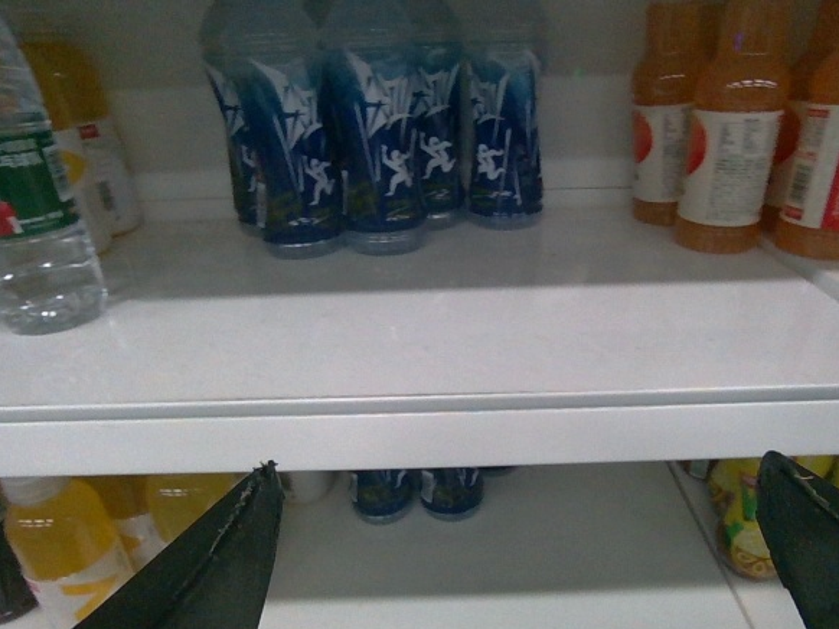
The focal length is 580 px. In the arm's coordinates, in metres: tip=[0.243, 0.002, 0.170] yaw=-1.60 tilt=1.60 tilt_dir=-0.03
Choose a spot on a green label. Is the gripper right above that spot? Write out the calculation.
Green label: pixel (32, 202)
Going straight down, the gripper lands: below the picture
Gap right in the picture: about -0.251 m
Gap up in the picture: about 0.258 m
Picture right, in the arm's axes = (cos(yaw), sin(yaw)) = (cos(-1.60), sin(-1.60)) = (-0.029, -1.000)
Picture up, in the arm's axes = (-sin(yaw), cos(yaw)) = (1.000, -0.029)
Move = gap right * picture right + gap up * picture up = -0.251 * (-0.029, -1.000) + 0.258 * (1.000, -0.029) = (0.265, 0.244) m
Goal = tip + move = (0.243, 0.002) + (0.265, 0.244) = (0.508, 0.246) m
Distance to move = sqrt(0.265^2 + 0.244^2) = 0.360 m
Lined up (within 0.02 m)? 0.360 >= 0.02, so no
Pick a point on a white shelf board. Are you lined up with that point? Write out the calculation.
White shelf board: pixel (464, 348)
Going straight down, the gripper lands: below the picture
Gap right in the picture: about -0.005 m
Gap up in the picture: about 0.220 m
Picture right, in the arm's axes = (cos(yaw), sin(yaw)) = (cos(-1.60), sin(-1.60)) = (-0.029, -1.000)
Picture up, in the arm's axes = (-sin(yaw), cos(yaw)) = (1.000, -0.029)
Move = gap right * picture right + gap up * picture up = -0.005 * (-0.029, -1.000) + 0.220 * (1.000, -0.029) = (0.220, -0.001) m
Goal = tip + move = (0.243, 0.002) + (0.220, -0.001) = (0.463, 0.001) m
Distance to move = sqrt(0.220^2 + (-0.001)^2) = 0.220 m
Lined up (within 0.02 m)? 0.220 >= 0.02, so no
